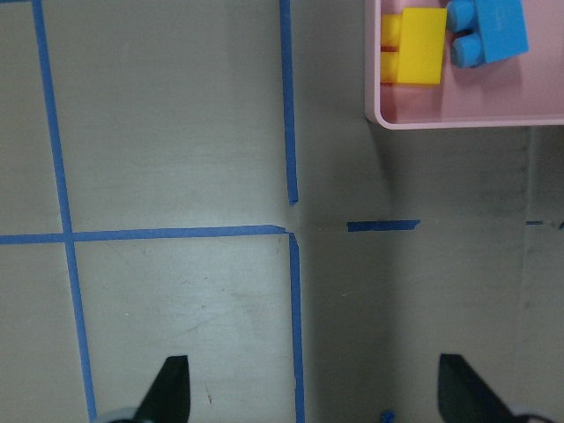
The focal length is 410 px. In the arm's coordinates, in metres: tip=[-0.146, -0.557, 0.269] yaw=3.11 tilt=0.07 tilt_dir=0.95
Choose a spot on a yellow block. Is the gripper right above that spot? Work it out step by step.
Yellow block: pixel (416, 31)
Going straight down, the gripper lands at: (305, 225)
Gap right in the picture ≈ 0.099 m
Gap up in the picture ≈ 0.183 m
Picture right, in the arm's axes = (cos(yaw), sin(yaw)) = (cos(3.11), sin(3.11)) = (-1.000, 0.032)
Picture up, in the arm's axes = (-sin(yaw), cos(yaw)) = (-0.032, -1.000)
Move = gap right * picture right + gap up * picture up = 0.099 * (-1.000, 0.032) + 0.183 * (-0.032, -1.000) = (-0.105, -0.180) m
New position = tip + move = (-0.146, -0.557) + (-0.105, -0.180) = (-0.251, -0.737) m
Length of the move = sqrt((-0.105)^2 + (-0.180)^2) = 0.208 m
Lined up (within 0.02 m)? 0.208 >= 0.02, so no
